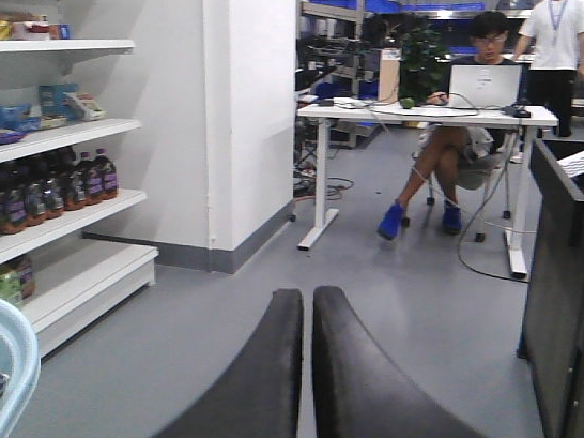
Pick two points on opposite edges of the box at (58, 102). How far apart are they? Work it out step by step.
Physical size ≈ 11.5 cm
Endpoints: (58, 85), (59, 114)
Apparent size = sqrt((59 - 58)^2 + (114 - 85)^2) = 29 px
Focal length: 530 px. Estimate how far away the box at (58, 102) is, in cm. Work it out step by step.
Depth = focal length * physical size / apparent size = 530 * 11.5 / 29 = 210.2 cm
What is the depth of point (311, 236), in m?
2.958
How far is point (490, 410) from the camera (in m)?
1.554
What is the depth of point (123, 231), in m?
2.622
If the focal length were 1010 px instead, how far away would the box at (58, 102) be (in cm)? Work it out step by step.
Depth = focal length * physical size / apparent size = 1010 * 11.5 / 29 = 400.5 cm
